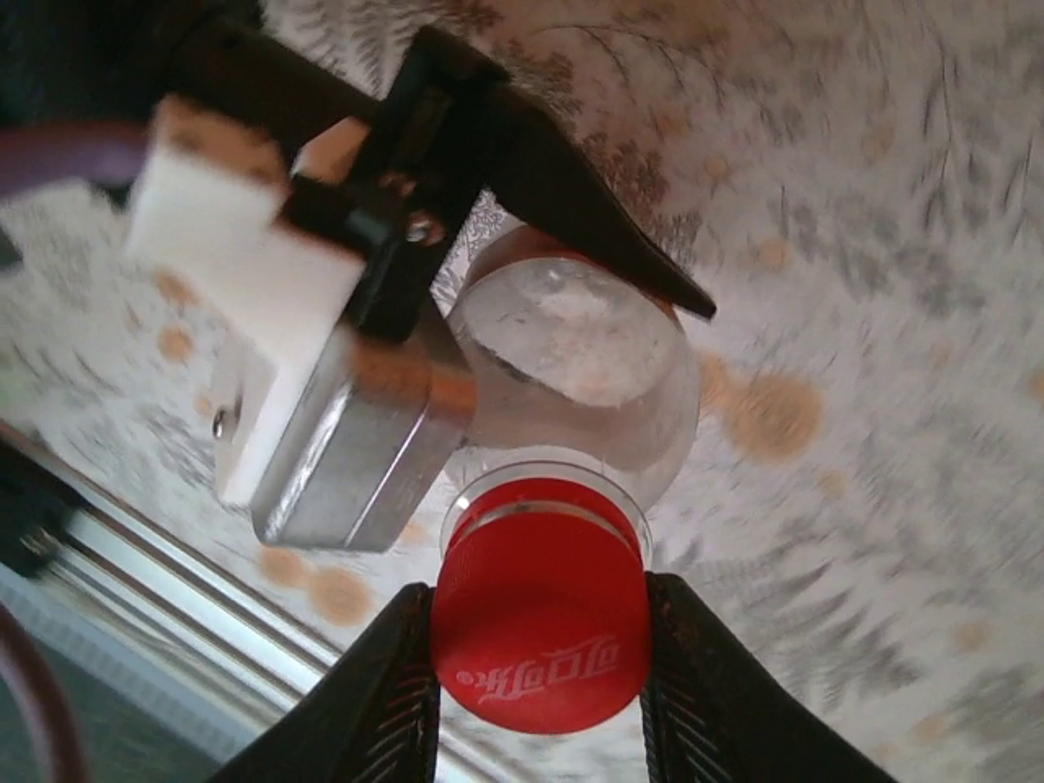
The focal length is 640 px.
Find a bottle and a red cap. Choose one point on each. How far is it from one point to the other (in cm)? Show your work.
Bottle: pixel (524, 599), depth ~ 8.3 cm
Red cap: pixel (542, 645), depth ~ 8.2 cm
Difference across the image ~ 0.6 cm
Depth difference = 8.3 - 8.2 = 0.1 cm
Distance = sqrt(difference across the image**2 + depth difference**2) = sqrt(0.6**2 + 0.1**2) = 0.6 cm
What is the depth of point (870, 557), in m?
0.32
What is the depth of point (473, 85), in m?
0.13
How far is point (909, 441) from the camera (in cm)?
30.0
